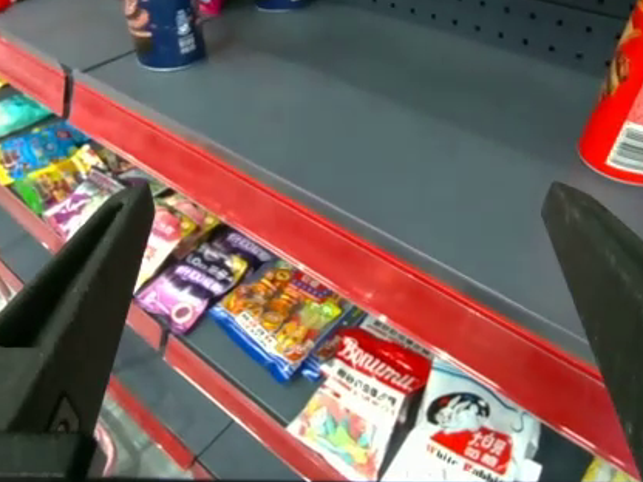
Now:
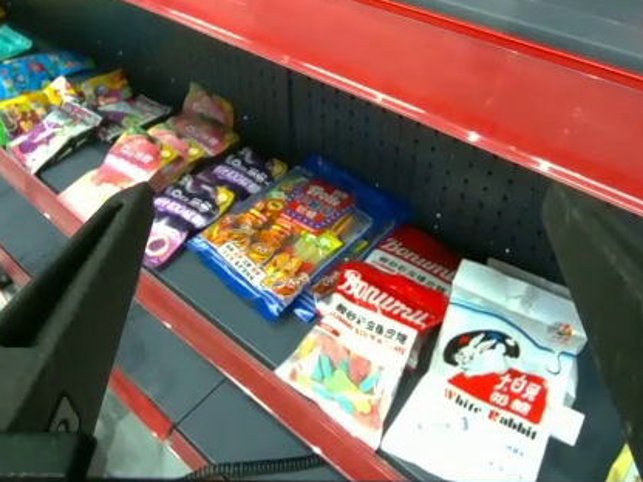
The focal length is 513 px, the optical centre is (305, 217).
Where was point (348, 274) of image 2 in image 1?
[347, 340]
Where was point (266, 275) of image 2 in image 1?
[277, 342]
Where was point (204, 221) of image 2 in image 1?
[222, 289]
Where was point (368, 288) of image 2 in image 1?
[364, 354]
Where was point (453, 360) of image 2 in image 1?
[435, 420]
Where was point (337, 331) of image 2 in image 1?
[338, 393]
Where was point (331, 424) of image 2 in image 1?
[334, 473]
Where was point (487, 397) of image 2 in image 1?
[462, 452]
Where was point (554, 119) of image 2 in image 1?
[470, 337]
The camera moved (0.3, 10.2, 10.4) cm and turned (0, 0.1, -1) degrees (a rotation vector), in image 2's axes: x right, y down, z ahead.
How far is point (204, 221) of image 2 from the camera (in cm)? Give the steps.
In image 1: (222, 289)
Lens distortion: small
Without the rotation = (222, 289) rotated by (0, -0.1, 1) degrees = (220, 288)
Parallax in y = 288 - 221 = 67 px
Pixels from centre = 288 - 217 = 71 px
Depth = (focal length × move down - pixels from centre × move ahead) / parallax = (513 × 10.2 - 71 × 10.4) / 67 = (5232.6 - 738.4) / 67 = 4494.2 / 67 = 67.1 cm
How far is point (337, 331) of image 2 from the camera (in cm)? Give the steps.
In image 1: (338, 393)
Lens distortion: small
Without the rotation = (338, 393) rotated by (0, -0.1, 1) degrees = (334, 394)
Parallax in y = 394 - 331 = 63 px
Pixels from centre = 394 - 217 = 177 px
Depth = (focal length × move down - pixels from centre × move ahead) / parallax = (513 × 10.2 - 177 × 10.4) / 63 = (5232.6 - 1840.8) / 63 = 3391.8 / 63 = 53.8 cm
